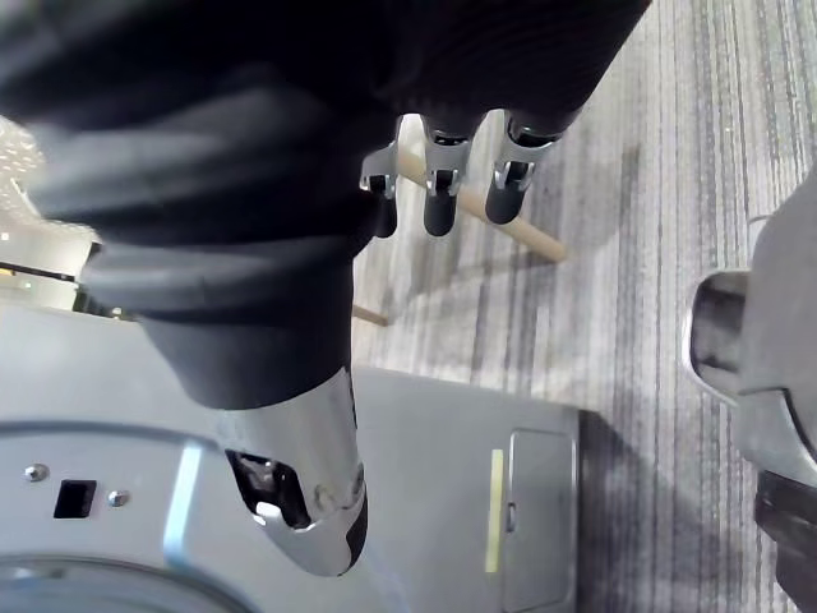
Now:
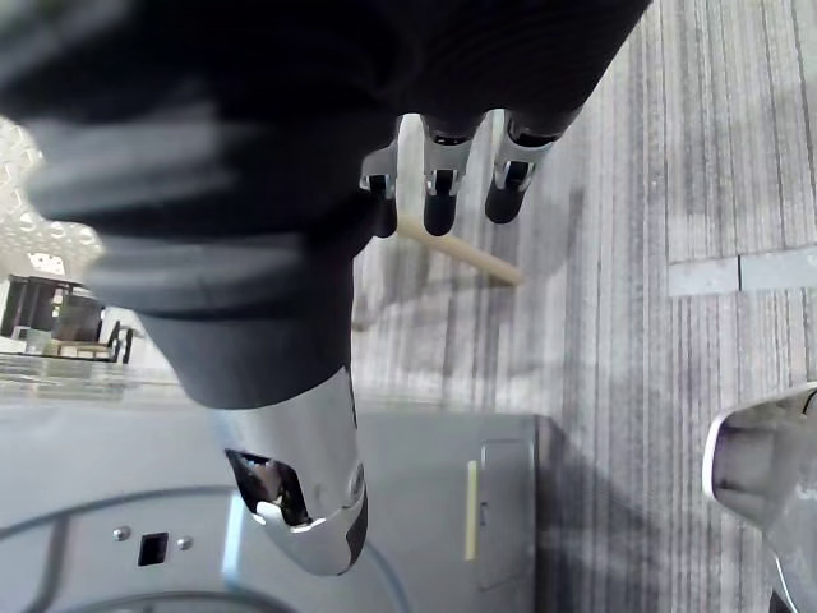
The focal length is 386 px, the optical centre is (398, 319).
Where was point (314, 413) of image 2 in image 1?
on the gripper
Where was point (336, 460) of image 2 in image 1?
on the gripper
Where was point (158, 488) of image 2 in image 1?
[88, 424]
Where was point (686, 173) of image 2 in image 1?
[767, 113]
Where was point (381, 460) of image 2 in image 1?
[381, 434]
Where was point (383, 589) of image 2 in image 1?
[376, 595]
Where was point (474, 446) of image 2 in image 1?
[501, 435]
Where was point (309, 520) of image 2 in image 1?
on the gripper
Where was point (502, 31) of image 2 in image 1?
on the gripper
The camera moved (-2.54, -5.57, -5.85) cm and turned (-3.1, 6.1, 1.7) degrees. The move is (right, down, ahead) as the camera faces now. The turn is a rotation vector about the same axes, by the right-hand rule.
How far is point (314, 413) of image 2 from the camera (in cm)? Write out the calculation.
In image 1: it moves with the camera, so can't triangulate
Estimated depth: about 6.0 cm
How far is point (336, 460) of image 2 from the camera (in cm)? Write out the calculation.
In image 1: it moves with the camera, so can't triangulate
Estimated depth: about 6.6 cm
